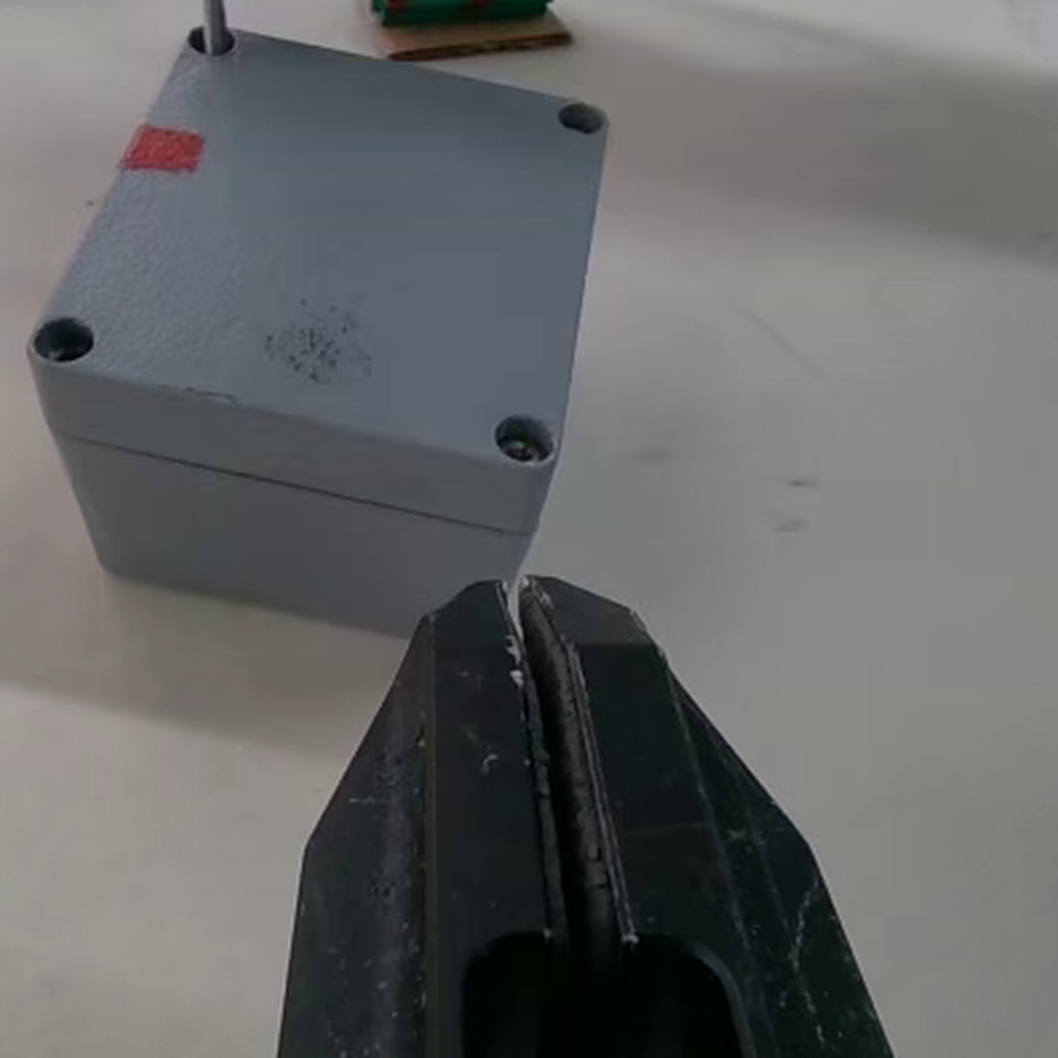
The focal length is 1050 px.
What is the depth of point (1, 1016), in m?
0.147
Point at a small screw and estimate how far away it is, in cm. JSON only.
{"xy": [212, 14], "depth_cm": 16.8}
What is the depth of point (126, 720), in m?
0.171
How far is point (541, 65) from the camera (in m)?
0.276
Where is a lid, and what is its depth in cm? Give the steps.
Pixel: (332, 236)
Endpoints: (95, 220), (576, 324)
Apparent span = sqrt((576 - 95)**2 + (324 - 220)**2) = 492 px
Real span ~ 7.0 cm
Distance from the camera = focal length * real span / apparent span = 1050 * 7.0 / 492 = 14.9 cm
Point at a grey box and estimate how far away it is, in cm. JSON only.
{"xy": [284, 519], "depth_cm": 15.5}
